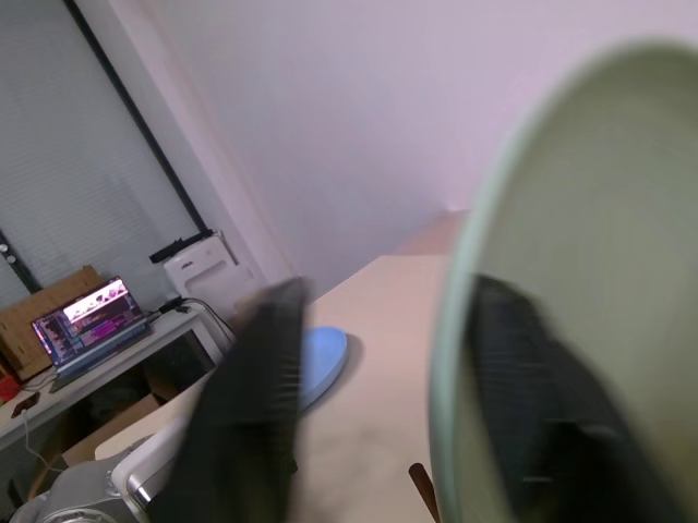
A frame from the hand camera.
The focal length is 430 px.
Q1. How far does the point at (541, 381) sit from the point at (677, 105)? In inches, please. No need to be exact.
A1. Roughly 4 inches

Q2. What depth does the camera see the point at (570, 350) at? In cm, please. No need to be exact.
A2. Roughly 7 centimeters

